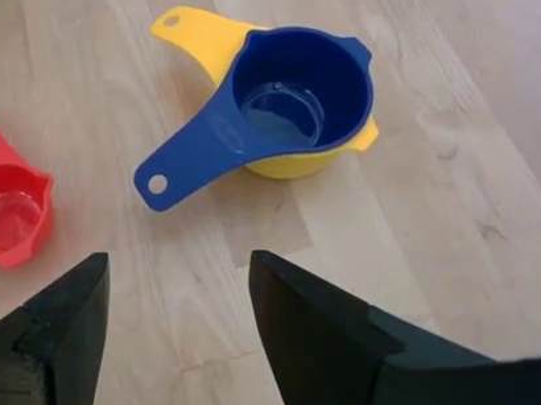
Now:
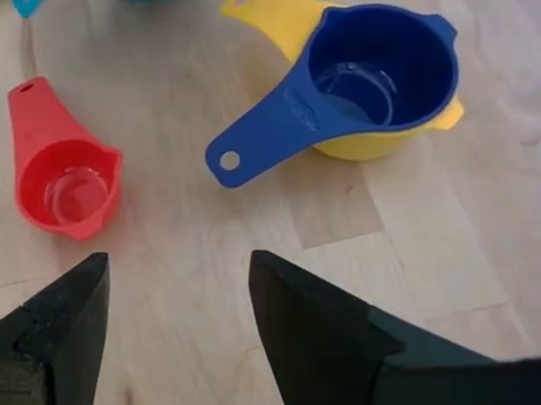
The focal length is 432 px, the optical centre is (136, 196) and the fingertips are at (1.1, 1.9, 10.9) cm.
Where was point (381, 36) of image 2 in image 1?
[303, 58]
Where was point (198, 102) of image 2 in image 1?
[132, 123]
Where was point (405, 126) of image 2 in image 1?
[325, 147]
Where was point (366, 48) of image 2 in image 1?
[289, 69]
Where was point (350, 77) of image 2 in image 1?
[277, 96]
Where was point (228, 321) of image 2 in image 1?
[162, 343]
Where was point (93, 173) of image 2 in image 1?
[26, 198]
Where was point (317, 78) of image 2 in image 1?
[246, 98]
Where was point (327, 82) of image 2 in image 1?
[257, 101]
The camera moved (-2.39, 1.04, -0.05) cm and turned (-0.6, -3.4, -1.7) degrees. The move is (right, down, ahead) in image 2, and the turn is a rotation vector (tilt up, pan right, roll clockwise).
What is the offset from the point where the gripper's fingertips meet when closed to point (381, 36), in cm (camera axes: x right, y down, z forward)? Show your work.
Match in image 1: (303, 58)
Lens distortion: small
Without the rotation = (303, 58) rotated by (0.6, 3.4, 1.7) degrees = (338, 55)
Disparity in x = 338 - 381 = -43 px
Pixels from centre = 338 - 136 = 202 px
Depth = (focal length * move right - pixels from centre * move ahead) / disparity = (432 * (-2.39) - 202 * (-0.05)) / (-43) = (-1032.48 - (-10.1)) / (-43) = -1022.38 / (-43) = 23.8 cm
Right of the camera: about 13.7 cm
Down from the camera: about -8.9 cm
From the fingertips = (right, down, depth) - fingertips = (13.7, -8.9, 23.8) - (1.1, 1.9, 10.9) = (12.6, -10.8, 12.9) cm
Between the fingers? no
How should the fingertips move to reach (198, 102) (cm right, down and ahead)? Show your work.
Match in image 1: (132, 123)
Lens distortion: small
Without the rotation = (132, 123) rotated by (0.6, 3.4, 1.7) degrees = (160, 119)
Disparity in x = 160 - 198 = -38 px
Pixels from centre = 160 - 136 = 24 px
Depth = (focal length * move right - pixels from centre * move ahead) / disparity = (432 * (-2.39) - 24 * (-0.05)) / (-38) = (-1032.48 - (-1.2)) / (-38) = -1031.28 / (-38) = 27.1 cm
Right of the camera = (x - centre x) * depth / focal length = (198 - 136) * 27.1 / 432 = 3.9 cm
Down from the camera = (y - centre y) * depth / focal length = (102 - 196) * 27.1 / 432 = -5.9 cm
From the fingertips = (right, down, depth) - fingertips = (3.9, -5.9, 27.1) - (1.1, 1.9, 10.9) = (2.8, -7.8, 16.2) cm
Between the fingers? no
